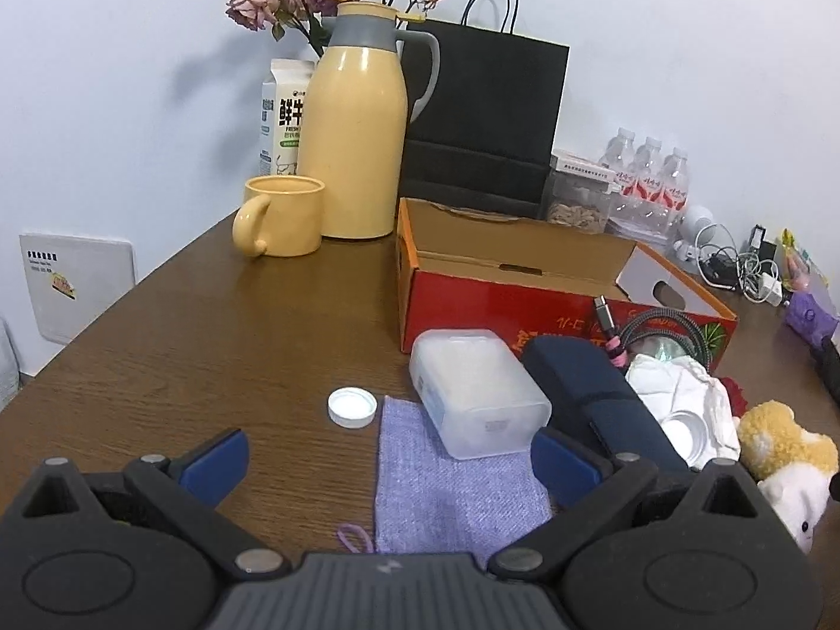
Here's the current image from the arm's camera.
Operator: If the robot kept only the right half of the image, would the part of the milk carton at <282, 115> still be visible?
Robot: No.
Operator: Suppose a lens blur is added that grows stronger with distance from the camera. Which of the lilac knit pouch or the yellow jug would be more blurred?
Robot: The yellow jug.
